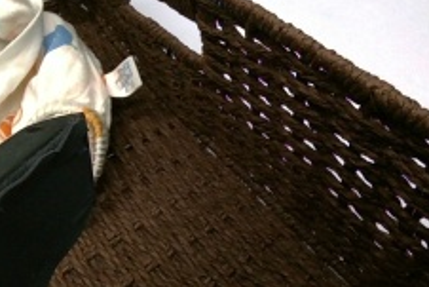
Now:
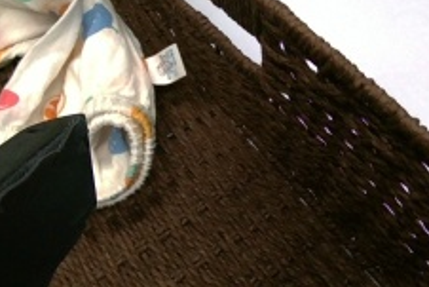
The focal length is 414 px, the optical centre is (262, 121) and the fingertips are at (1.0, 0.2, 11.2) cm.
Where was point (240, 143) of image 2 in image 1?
[197, 150]
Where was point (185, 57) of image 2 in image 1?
[141, 69]
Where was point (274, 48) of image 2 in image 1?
[208, 23]
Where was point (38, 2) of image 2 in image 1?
[3, 29]
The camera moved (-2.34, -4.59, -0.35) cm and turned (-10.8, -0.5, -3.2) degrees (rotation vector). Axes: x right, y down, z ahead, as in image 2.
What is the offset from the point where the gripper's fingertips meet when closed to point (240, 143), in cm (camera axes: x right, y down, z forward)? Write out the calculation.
Same point in image 1: (197, 150)
Lens distortion: small
With the camera's turn undone = (197, 150) rotated by (10.8, 0.5, 3.2) degrees = (201, 68)
Disparity in y = 68 - 143 = -75 px
Pixels from centre = 68 - 121 = -53 px
Depth = (focal length * move down - pixels from centre * move ahead) / disparity = (414 * (-4.59) - (-53) * (-0.35)) / (-75) = (-1900.26 - 18.55) / (-75) = -1918.81 / (-75) = 25.6 cm
Right of the camera = (x - centre x) * depth / focal length = (240 - 262) * 25.6 / 414 = -1.4 cm
Down from the camera = (y - centre y) * depth / focal length = (143 - 121) * 25.6 / 414 = 1.4 cm
Offset = (right, down, depth) - fingertips = (-1.4, 1.4, 25.6) - (1.0, 0.2, 11.2) = (-2.4, 1.2, 14.4) cm
Between the fingers? no
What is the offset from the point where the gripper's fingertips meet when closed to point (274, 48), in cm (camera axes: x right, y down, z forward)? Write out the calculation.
Same point in image 1: (208, 23)
Lens distortion: small
With the camera's turn undone = (208, 23) rotated by (10.8, 0.5, 3.2) degrees = (216, -67)
Disparity in y = -67 - 48 = -115 px
Pixels from centre = -67 - 121 = -188 px
Depth = (focal length * move down - pixels from centre * move ahead) / disparity = (414 * (-4.59) - (-188) * (-0.35)) / (-115) = (-1900.26 - 65.8) / (-115) = -1966.06 / (-115) = 17.1 cm
Right of the camera = (x - centre x) * depth / focal length = (274 - 262) * 17.1 / 414 = 0.5 cm
Down from the camera = (y - centre y) * depth / focal length = (48 - 121) * 17.1 / 414 = -3.0 cm
Offset = (right, down, depth) - fingertips = (0.5, -3.0, 17.1) - (1.0, 0.2, 11.2) = (-0.5, -3.2, 5.9) cm
Between the fingers? no
